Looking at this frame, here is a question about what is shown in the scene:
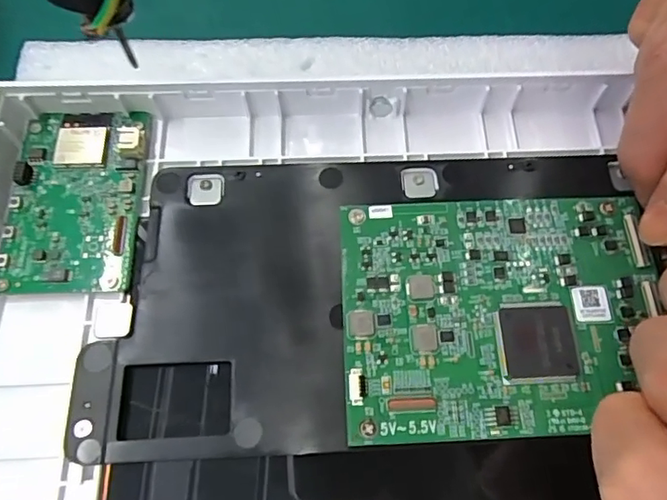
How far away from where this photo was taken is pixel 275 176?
173mm

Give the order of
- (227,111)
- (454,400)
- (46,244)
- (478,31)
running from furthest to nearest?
(478,31)
(227,111)
(46,244)
(454,400)

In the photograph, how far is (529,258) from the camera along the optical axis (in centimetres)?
15.5

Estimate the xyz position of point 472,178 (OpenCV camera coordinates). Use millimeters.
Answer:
(46, -24, 172)

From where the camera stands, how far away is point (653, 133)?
14.0 centimetres

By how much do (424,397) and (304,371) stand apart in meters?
0.034

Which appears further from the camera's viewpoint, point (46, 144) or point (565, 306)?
point (46, 144)

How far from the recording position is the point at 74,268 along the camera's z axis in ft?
0.534

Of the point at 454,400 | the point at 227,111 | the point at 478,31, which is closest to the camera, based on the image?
the point at 454,400

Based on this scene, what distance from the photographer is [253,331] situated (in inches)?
6.08

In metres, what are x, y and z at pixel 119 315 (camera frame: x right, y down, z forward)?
(-0.063, 0.019, 0.158)

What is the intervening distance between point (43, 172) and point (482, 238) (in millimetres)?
142

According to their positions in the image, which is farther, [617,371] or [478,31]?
[478,31]

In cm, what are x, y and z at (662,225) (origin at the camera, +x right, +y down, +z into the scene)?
(9.3, -0.7, 14.4)

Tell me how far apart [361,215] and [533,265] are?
5.4 centimetres

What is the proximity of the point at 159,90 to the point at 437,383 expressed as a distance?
12.7 centimetres

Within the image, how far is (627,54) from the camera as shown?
20.1 cm

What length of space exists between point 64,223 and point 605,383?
167mm

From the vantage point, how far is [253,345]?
6.01 inches

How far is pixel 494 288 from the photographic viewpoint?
152mm

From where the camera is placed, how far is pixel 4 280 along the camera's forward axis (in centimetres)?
16.1

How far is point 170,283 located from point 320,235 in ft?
0.155
